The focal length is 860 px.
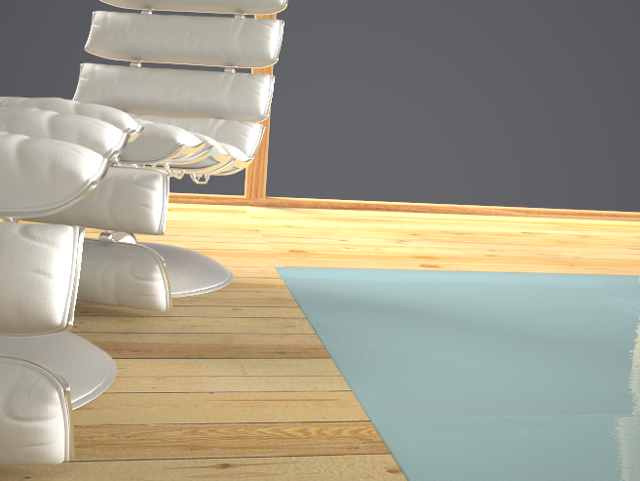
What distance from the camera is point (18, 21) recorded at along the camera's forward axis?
3323 mm

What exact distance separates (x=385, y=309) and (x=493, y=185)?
6.43 ft

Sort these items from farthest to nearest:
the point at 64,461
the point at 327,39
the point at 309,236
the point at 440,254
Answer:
the point at 327,39 > the point at 309,236 > the point at 440,254 > the point at 64,461

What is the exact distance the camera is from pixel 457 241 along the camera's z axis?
3007 millimetres

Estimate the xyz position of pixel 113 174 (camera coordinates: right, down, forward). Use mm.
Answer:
(-406, -131, 1705)

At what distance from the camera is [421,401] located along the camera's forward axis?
4.56 ft

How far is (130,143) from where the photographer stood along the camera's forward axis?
5.82 feet

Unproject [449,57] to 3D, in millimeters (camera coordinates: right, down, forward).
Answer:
(557, -786, 3650)

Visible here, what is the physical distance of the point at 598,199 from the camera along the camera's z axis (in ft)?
12.8

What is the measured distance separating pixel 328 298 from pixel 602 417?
0.81 meters

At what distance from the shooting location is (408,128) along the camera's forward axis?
12.1ft

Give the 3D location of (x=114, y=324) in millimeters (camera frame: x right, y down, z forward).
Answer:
(-402, 162, 1720)

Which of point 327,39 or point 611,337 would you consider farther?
point 327,39

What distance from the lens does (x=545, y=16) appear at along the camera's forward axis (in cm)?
370

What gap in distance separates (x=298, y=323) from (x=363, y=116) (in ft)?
6.44

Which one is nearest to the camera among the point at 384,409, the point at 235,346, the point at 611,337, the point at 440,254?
the point at 384,409

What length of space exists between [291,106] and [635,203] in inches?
65.1

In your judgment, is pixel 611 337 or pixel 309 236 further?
pixel 309 236

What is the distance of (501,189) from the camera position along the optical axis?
3.80 m

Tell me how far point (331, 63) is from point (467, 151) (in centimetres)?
71

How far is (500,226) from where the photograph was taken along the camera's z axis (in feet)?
11.3

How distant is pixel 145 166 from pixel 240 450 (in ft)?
3.38

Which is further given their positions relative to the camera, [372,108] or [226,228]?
[372,108]
